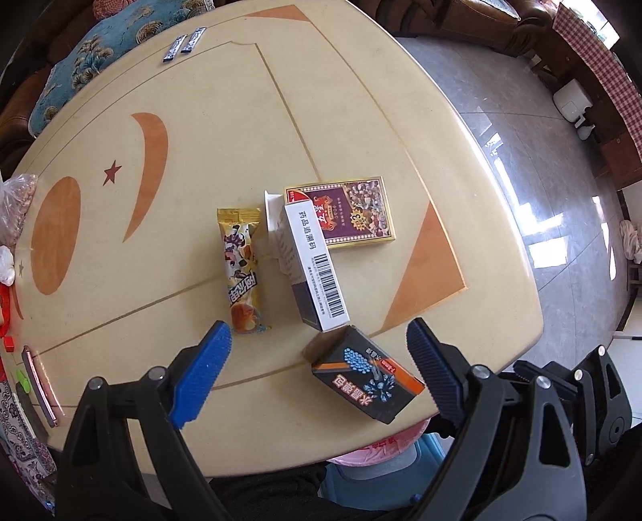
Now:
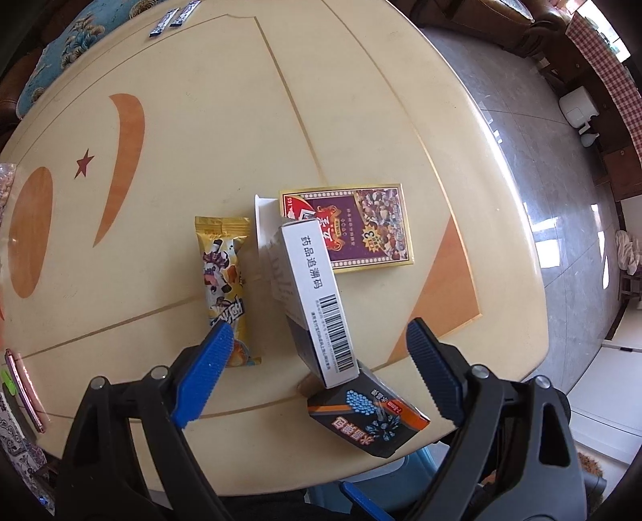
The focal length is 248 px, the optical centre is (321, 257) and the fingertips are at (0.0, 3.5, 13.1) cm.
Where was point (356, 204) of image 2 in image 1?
[345, 194]
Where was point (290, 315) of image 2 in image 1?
[294, 282]
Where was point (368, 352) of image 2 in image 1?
[362, 318]
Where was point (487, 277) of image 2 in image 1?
[469, 254]
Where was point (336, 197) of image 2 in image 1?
[329, 189]
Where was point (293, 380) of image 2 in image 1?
[299, 347]
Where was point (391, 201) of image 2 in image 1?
[374, 190]
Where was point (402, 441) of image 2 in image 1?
[400, 405]
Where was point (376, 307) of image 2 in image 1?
[368, 281]
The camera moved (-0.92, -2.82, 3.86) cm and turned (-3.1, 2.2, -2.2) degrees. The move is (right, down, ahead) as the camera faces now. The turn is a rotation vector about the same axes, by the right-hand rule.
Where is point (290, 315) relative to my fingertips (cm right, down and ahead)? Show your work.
Same point in image 1: (294, 282)
Lens distortion: small
Corrected for the turn = (294, 282) rotated by (3.1, -2.2, 2.2) degrees = (284, 267)
Shift in y = 267 - 315 = -48 px
Pixels from centre = 267 - 257 = 10 px
Depth = (focal length × move down - pixels from centre × move ahead) / shift = (248 × (-2.82) - 10 × 3.86) / (-48) = (-699.36 - 38.6) / (-48) = -737.96 / (-48) = 15.4 cm
Right of the camera = (x - centre x) × depth / focal length = (290 - 321) × 15.4 / 248 = -1.9 cm
Down from the camera = (y - centre y) × depth / focal length = (315 - 257) × 15.4 / 248 = 3.6 cm
Offset = (right, down, depth) - fingertips = (-1.9, 3.6, 15.4) - (0.0, 3.5, 13.1) = (-1.9, 0.1, 2.3) cm
Between the fingers? no
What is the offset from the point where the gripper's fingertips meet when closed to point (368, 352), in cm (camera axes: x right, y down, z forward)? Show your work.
Same point in image 1: (362, 318)
Lens distortion: too large to triangulate
Depth ≈ 18.0 cm
Right of the camera ≈ 3.7 cm
Down from the camera ≈ 7.3 cm
Offset = (right, down, depth) - fingertips = (3.7, 7.3, 18.0) - (0.0, 3.5, 13.1) = (3.7, 3.8, 4.9) cm
Between the fingers? no
